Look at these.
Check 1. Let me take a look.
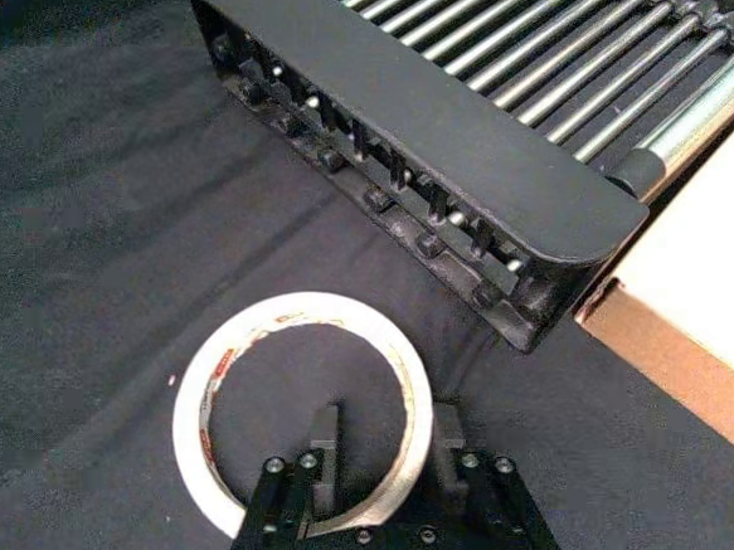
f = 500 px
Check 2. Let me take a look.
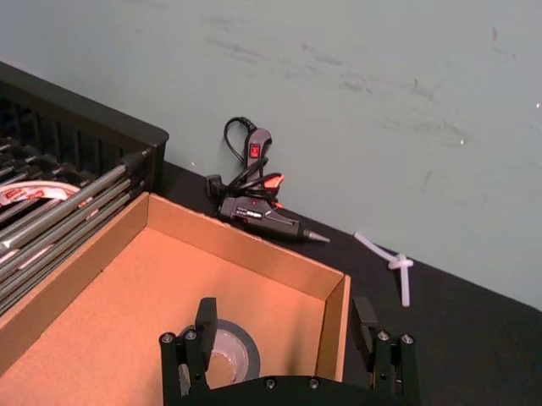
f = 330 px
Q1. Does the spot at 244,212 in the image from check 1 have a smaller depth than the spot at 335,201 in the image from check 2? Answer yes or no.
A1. Yes.

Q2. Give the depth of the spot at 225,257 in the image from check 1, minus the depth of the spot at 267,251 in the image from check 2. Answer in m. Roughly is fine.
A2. -0.08

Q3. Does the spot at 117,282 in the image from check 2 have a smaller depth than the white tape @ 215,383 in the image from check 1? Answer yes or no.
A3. No.

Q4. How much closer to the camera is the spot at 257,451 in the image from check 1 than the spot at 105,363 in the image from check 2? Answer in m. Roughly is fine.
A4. 0.04

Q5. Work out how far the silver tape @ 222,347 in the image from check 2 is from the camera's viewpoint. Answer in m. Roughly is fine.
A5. 0.24

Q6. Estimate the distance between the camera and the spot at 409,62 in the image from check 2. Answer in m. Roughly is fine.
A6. 0.29

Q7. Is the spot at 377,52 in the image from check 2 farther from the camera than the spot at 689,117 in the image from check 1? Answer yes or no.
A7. Yes.

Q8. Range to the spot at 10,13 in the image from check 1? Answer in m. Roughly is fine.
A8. 0.32

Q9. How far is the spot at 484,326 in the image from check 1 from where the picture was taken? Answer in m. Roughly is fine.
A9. 0.20

